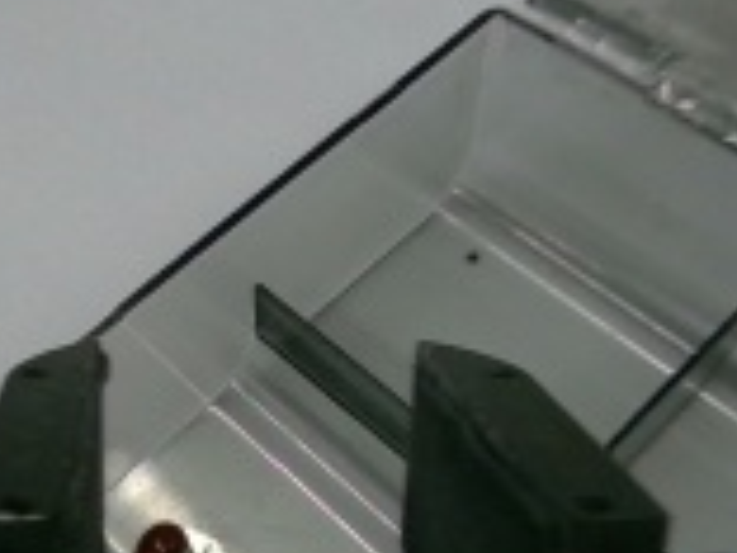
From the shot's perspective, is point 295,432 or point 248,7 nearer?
point 295,432

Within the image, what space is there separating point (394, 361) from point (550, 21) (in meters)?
0.064

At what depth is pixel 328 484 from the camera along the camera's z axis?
180 mm

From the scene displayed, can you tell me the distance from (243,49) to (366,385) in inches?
4.18

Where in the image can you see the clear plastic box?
(588, 267)

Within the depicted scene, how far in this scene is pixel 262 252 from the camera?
17.0 centimetres

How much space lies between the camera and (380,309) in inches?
7.93

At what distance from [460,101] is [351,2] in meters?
0.072

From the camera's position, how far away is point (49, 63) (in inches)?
9.51

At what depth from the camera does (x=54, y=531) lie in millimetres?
70

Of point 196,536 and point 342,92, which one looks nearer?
point 196,536

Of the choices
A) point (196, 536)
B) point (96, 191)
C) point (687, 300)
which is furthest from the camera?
point (96, 191)

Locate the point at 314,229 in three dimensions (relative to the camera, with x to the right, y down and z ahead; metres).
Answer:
(-0.010, -0.008, 0.180)

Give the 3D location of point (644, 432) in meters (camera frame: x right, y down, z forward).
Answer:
(0.043, 0.025, 0.174)

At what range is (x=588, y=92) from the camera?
18.2 centimetres

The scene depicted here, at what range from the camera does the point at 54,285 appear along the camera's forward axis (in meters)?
0.205

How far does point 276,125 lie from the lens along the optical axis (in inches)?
9.08

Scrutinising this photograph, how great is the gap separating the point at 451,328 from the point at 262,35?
0.300 ft
